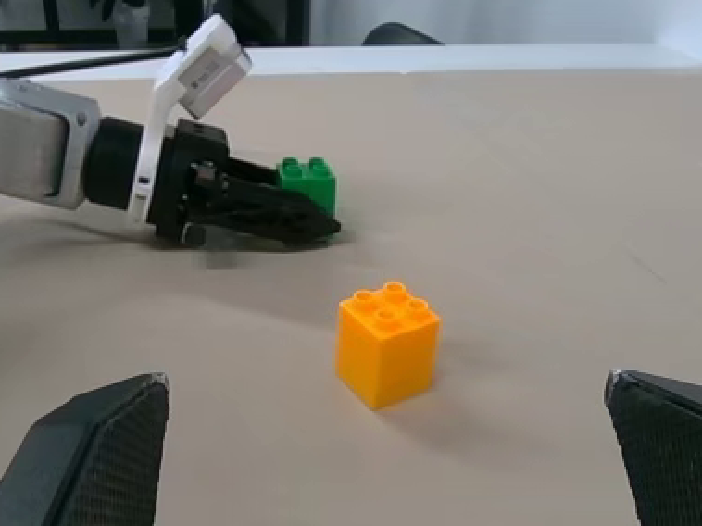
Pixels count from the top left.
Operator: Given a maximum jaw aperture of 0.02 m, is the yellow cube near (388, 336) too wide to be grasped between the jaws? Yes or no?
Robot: yes
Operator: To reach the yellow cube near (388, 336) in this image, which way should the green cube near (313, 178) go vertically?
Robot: down
